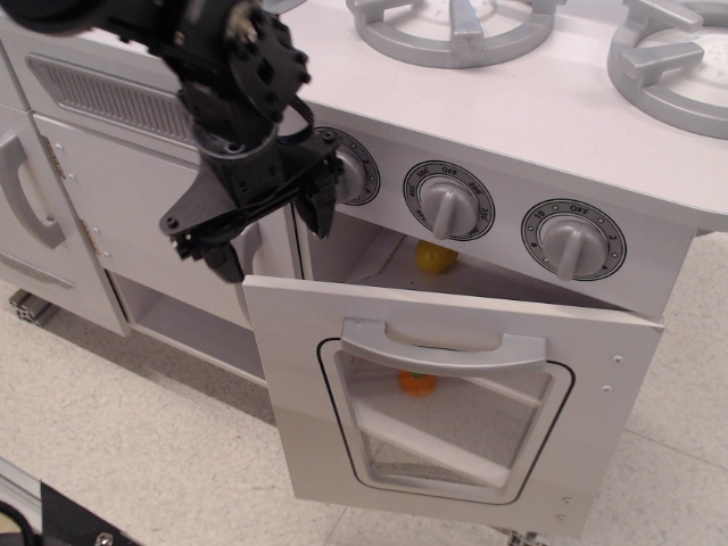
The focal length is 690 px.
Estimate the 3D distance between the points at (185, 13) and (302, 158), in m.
0.139
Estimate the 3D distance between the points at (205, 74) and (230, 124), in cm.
2.3
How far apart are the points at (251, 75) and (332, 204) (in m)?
0.127
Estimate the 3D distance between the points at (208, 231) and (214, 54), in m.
0.126
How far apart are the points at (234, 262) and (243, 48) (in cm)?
14.5
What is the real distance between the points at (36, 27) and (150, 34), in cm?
4.6
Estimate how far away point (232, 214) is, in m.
0.365
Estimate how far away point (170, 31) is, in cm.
22.5
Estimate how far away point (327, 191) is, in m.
0.374
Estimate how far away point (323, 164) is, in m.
0.369
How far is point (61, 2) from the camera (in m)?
0.180
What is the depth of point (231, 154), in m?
0.305
